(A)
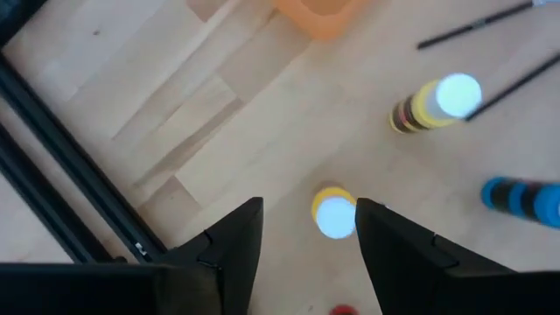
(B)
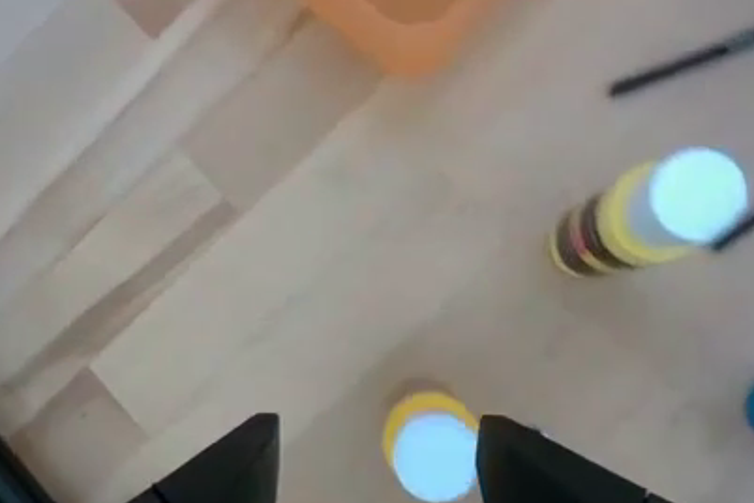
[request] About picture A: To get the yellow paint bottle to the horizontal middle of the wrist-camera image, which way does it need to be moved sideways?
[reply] left
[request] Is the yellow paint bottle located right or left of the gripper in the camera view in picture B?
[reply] right
